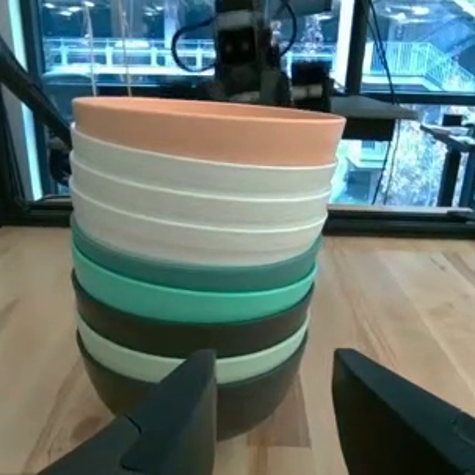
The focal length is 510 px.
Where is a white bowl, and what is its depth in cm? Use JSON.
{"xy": [154, 170], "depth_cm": 22.9}
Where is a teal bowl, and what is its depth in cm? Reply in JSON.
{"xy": [157, 303], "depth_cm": 25.5}
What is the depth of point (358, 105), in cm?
124.9
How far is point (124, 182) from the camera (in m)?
0.234
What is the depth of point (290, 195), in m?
0.243
